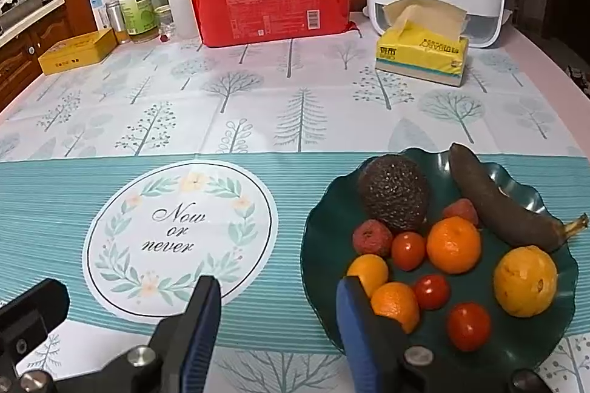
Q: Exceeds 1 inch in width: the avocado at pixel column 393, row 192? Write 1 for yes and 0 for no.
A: 1
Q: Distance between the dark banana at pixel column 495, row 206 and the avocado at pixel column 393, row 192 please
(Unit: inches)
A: around 3.9 inches
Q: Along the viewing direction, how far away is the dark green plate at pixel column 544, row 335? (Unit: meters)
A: around 0.207 meters
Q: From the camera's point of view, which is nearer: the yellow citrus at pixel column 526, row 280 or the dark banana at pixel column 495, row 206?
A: the yellow citrus
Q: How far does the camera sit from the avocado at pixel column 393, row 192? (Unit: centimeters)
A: around 28.5 centimeters
